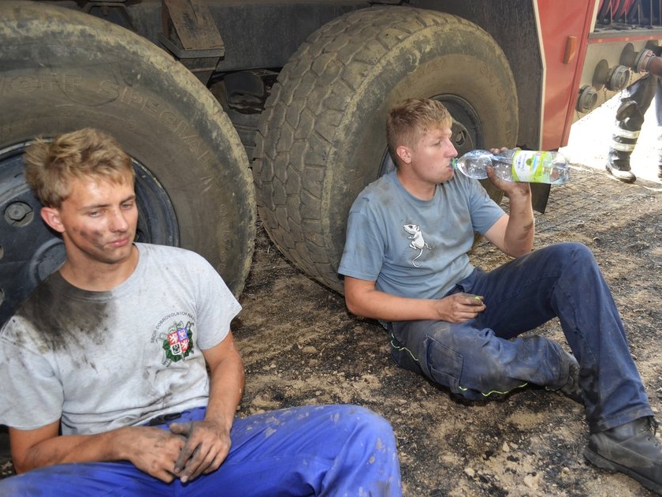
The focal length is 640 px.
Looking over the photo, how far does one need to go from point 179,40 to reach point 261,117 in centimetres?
61

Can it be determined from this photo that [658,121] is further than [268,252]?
Yes

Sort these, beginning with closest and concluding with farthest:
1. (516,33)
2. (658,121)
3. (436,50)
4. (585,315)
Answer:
(585,315)
(436,50)
(516,33)
(658,121)

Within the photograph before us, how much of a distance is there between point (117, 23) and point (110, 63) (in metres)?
0.56

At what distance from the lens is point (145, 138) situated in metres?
2.13

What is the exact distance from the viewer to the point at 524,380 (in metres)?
2.42

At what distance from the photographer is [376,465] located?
173cm

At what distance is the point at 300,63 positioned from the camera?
2819 millimetres

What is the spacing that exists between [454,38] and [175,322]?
186 centimetres

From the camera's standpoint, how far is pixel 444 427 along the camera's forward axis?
2.46 meters

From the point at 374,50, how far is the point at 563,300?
128 cm

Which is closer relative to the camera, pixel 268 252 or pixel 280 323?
pixel 280 323

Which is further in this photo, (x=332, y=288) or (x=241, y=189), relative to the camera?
(x=332, y=288)

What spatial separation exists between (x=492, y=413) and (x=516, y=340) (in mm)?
312

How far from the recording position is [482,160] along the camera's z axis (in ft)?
9.86

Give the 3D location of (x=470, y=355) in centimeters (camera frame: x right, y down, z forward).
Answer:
(53, 40, 241)

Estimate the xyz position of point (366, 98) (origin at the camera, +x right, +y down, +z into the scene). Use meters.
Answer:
(0.15, -0.63, 2.68)

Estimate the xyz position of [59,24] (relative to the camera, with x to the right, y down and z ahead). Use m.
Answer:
(-0.78, -0.64, 1.87)

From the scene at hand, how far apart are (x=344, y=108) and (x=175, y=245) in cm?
90

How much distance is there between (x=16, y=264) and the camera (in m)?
2.02

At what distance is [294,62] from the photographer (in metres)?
2.84

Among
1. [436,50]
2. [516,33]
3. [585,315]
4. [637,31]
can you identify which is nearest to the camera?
[585,315]

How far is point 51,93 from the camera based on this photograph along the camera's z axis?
1.89 metres
